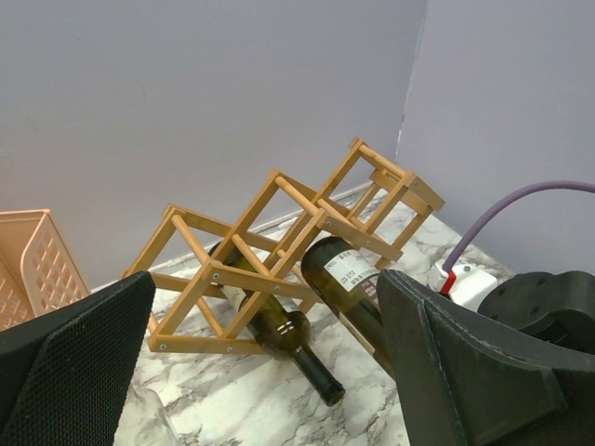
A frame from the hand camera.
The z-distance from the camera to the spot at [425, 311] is 0.103 metres.
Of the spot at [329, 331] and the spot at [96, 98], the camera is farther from the spot at [329, 331].
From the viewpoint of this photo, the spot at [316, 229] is 0.501 metres away.
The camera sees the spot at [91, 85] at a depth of 0.511 metres.
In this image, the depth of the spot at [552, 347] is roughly 0.080 metres.
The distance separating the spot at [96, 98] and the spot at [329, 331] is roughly 0.479 metres.
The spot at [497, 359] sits 0.071 metres from the camera.
